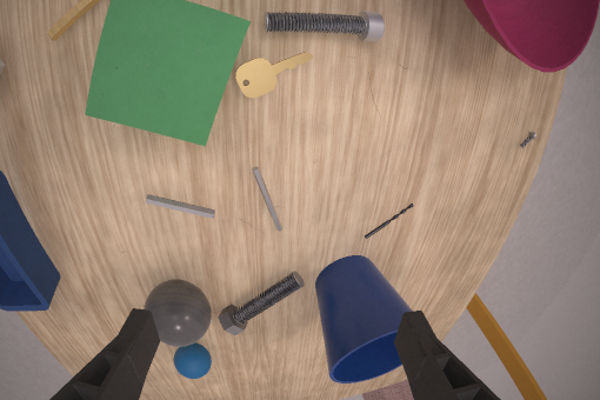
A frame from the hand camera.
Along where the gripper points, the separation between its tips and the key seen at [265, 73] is 94 mm.
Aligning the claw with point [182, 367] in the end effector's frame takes 98 mm to the left and 166 mm down.
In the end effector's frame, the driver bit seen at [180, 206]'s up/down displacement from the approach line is 16 mm up.
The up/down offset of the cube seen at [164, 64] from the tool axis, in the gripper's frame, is 105 mm up.
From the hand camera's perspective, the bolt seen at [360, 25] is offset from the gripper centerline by 132 mm up.
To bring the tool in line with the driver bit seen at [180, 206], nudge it left.
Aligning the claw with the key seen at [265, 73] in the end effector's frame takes 7 mm to the left and 102 mm up.
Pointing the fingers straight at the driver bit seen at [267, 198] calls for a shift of 7 mm to the left and 17 mm up.
